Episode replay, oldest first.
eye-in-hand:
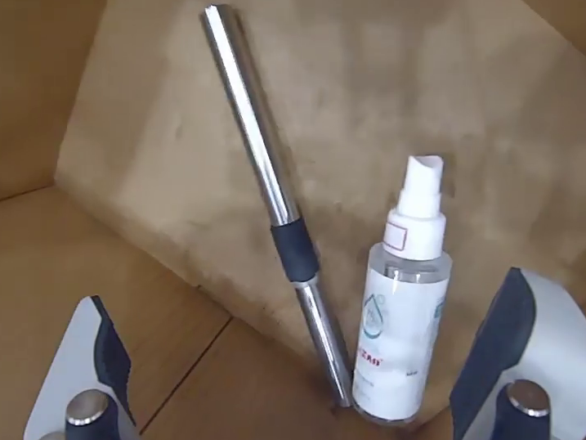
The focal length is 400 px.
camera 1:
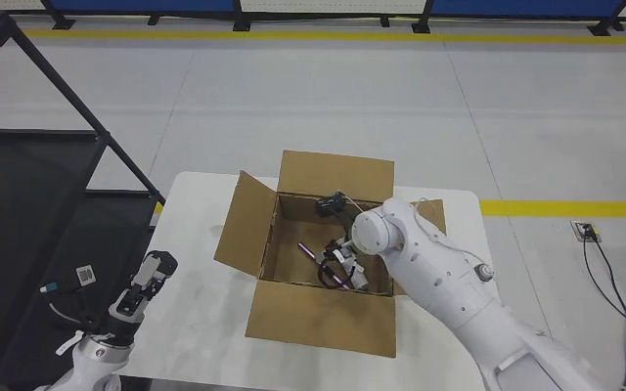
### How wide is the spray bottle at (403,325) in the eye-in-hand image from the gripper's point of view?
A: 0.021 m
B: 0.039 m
B

